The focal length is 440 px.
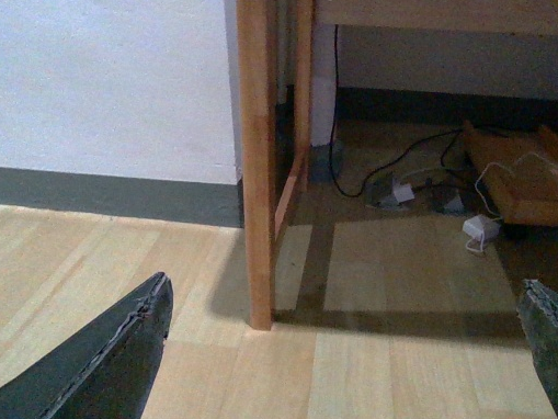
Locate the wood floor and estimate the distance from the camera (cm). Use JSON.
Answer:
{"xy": [394, 393], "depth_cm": 63.8}

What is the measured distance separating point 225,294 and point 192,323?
0.084m

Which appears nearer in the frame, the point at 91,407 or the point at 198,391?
the point at 91,407

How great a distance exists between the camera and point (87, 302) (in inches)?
32.46

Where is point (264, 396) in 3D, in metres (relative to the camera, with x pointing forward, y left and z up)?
(0.645, 0.020, -0.273)

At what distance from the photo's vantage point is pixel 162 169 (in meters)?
0.993

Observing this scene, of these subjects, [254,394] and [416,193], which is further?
[416,193]

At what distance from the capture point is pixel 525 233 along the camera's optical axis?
943mm

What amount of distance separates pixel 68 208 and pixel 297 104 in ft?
2.010

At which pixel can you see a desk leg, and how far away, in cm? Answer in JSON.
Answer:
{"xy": [252, 129], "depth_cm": 56.7}

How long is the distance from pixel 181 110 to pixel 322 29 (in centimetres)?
38.7

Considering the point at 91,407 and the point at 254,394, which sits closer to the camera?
the point at 91,407

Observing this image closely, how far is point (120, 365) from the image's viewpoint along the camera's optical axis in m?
0.080

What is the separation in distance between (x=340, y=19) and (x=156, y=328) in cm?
84.0

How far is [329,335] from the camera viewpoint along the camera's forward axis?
2.424 feet

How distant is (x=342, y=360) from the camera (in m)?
0.694

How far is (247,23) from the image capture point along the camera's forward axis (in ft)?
1.636

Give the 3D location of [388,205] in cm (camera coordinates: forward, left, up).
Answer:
(106.3, -27.0, 1.0)

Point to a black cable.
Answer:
(331, 144)

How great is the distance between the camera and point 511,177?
1.030m
